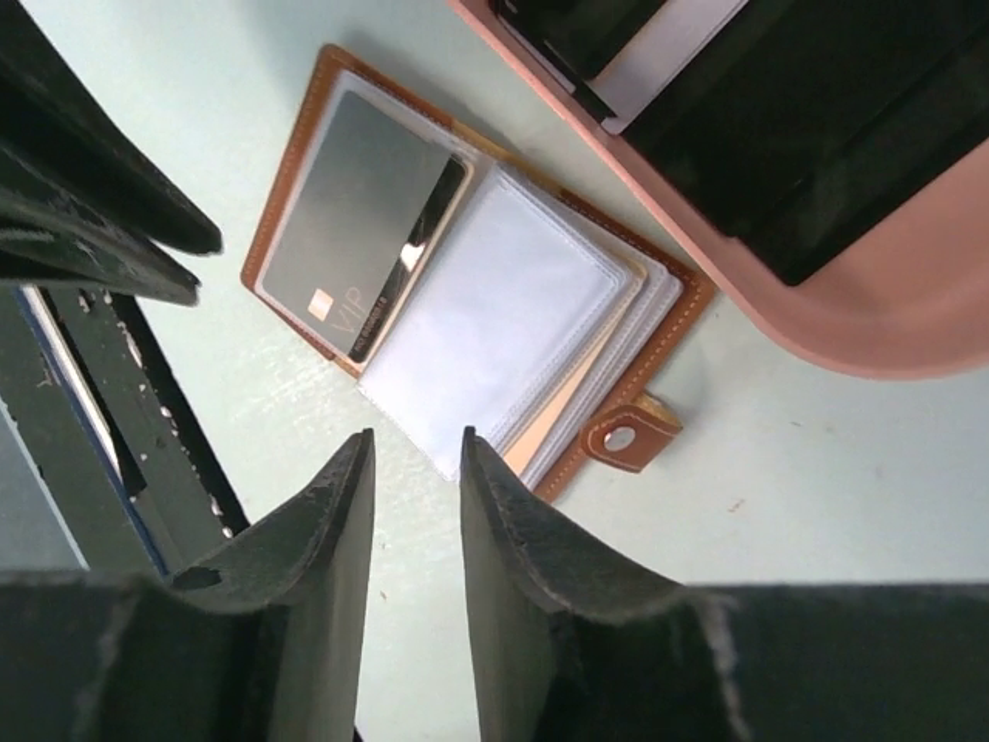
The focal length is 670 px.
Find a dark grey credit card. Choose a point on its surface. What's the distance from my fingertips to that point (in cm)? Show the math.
Where the fingertips would meet: pixel (415, 447), depth ≈ 14.9 cm
Dark grey credit card: pixel (382, 181), depth ≈ 23.2 cm
Ahead = object depth - fingertip depth = 23.2 - 14.9 = 8.3 cm
Right of the fingertips ≈ -1.2 cm
Down from the fingertips ≈ -8.3 cm
Distance = √(ahead² + right² + down²) = √(8.3² + (-1.2)² + (-8.3)²) = 11.8 cm
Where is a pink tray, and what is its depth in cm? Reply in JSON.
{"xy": [943, 292], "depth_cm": 17.1}
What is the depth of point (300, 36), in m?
0.245
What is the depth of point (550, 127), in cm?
21.3
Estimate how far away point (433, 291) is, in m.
0.225
